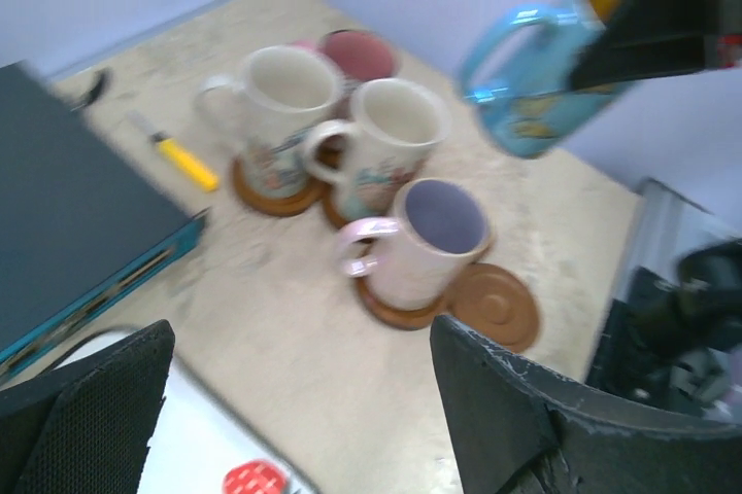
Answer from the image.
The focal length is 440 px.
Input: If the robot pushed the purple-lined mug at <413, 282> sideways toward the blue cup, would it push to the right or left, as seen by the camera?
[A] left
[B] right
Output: B
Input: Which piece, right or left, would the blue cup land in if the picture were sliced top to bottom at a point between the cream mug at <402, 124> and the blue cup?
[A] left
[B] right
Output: B
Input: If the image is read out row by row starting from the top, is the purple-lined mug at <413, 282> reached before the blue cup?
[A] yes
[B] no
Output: B
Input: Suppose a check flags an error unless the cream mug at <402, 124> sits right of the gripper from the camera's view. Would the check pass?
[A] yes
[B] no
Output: A
